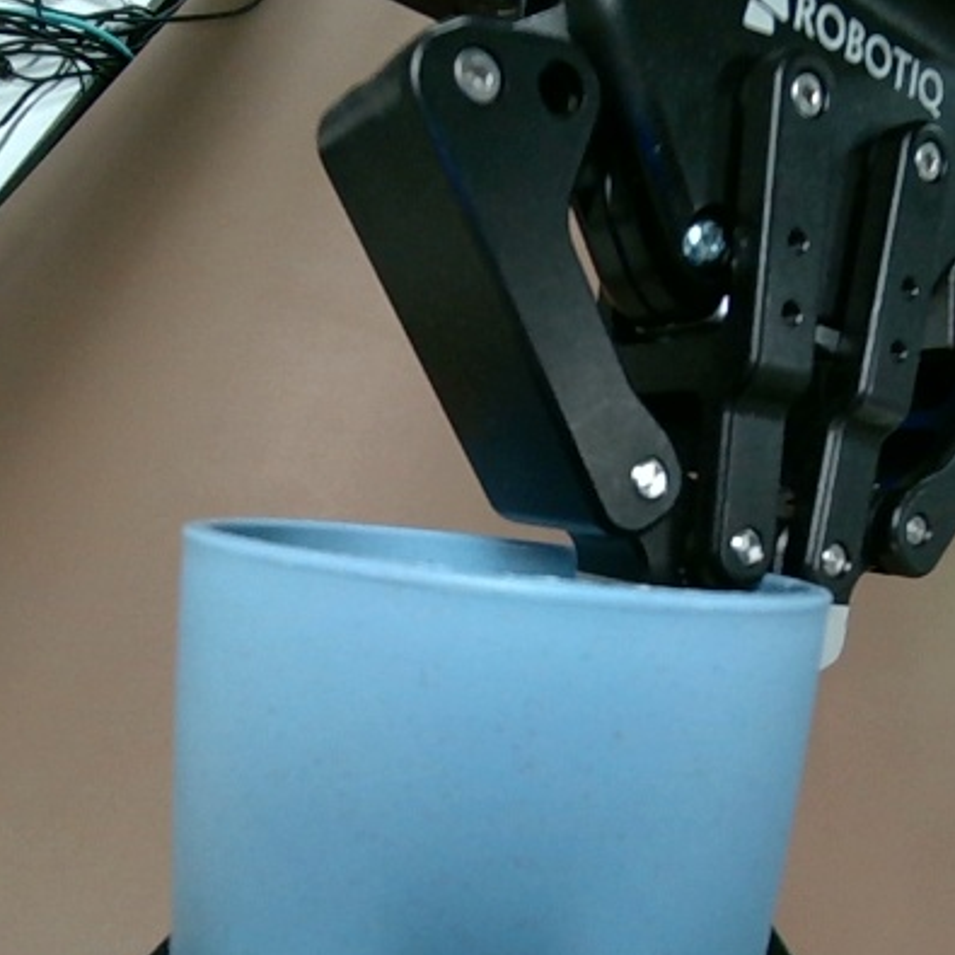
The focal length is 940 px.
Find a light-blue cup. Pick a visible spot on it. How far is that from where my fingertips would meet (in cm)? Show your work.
Where the fingertips would meet: pixel (487, 901), depth ~ 16.4 cm
Light-blue cup: pixel (487, 779), depth ~ 9.1 cm
Forward = object depth - fingertip depth = 9.1 - 16.4 = -7.3 cm
Right of the fingertips ~ 0.5 cm
Down from the fingertips ~ -4.0 cm
Total distance = sqrt(forward**2 + right**2 + down**2) = sqrt((-7.3)**2 + 0.5**2 + (-4.0)**2) = 8.3 cm
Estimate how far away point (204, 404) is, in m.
0.710
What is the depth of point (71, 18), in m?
0.879
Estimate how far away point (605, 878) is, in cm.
9.5
